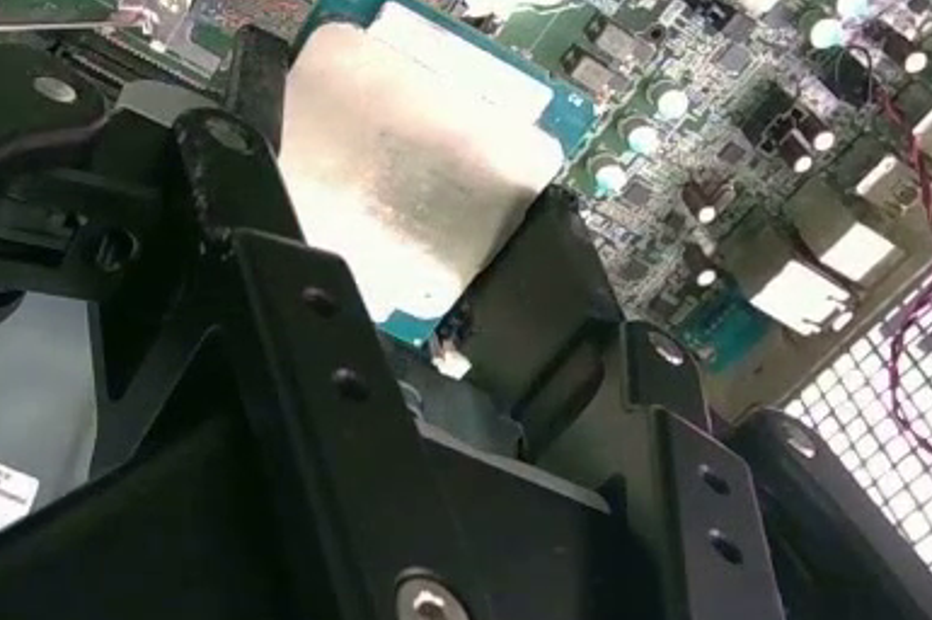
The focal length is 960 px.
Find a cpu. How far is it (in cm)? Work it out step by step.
Pixel: (410, 161)
Opposite edges: (292, 67), (511, 231)
Size in pixels = sqrt((511 - 292)^2 + (231 - 67)^2) = 274 px
Physical size ≈ 4.3 cm
Depth = focal length * physical size / size in pixels = 960 * 4.3 / 274 = 15.1 cm
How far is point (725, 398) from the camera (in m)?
0.289
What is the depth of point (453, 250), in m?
0.151
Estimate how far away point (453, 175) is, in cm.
14.5
